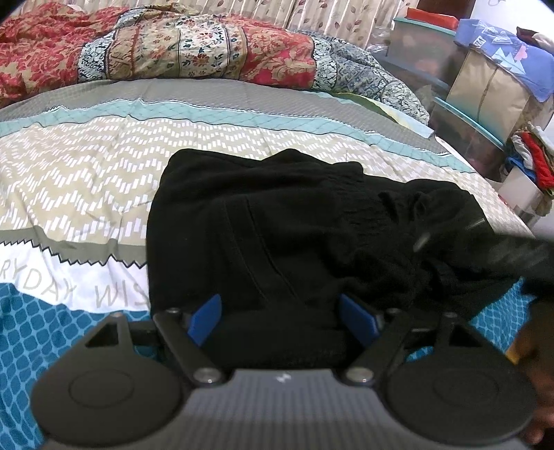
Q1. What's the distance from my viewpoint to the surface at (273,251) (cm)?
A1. 16.5cm from the camera.

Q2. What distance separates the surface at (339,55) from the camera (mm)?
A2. 695mm, roughly.

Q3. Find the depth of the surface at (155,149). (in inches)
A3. Around 10.8in.

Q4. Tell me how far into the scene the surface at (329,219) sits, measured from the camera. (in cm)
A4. Maybe 18.3cm.

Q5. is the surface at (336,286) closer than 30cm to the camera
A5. yes

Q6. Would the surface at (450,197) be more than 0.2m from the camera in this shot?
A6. yes

